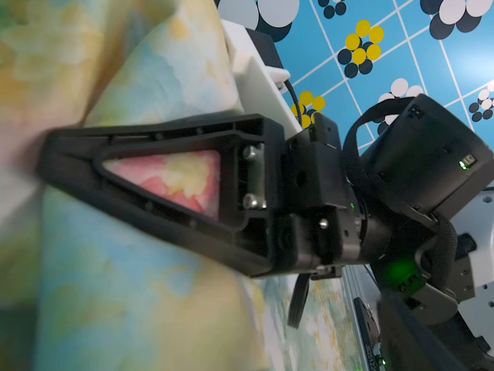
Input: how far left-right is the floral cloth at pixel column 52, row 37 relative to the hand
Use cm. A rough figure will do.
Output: left 7 cm
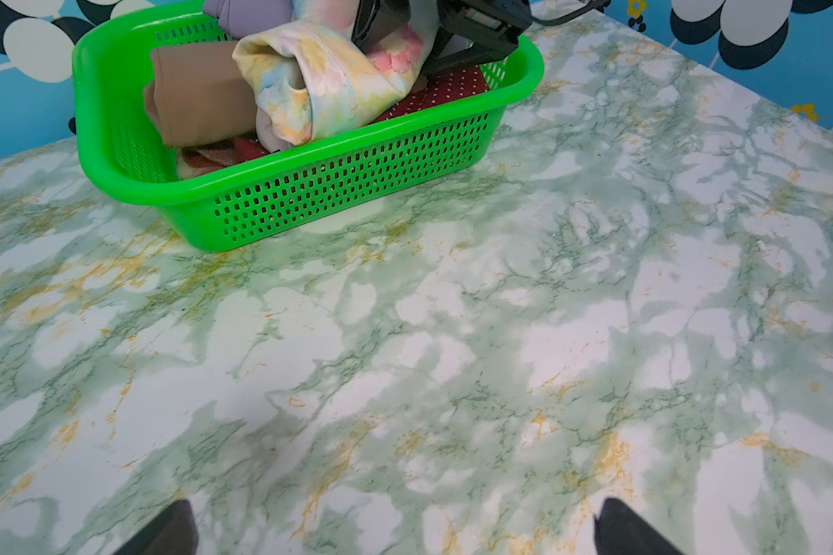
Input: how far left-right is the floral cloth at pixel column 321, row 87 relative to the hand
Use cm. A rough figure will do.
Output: left 5 cm
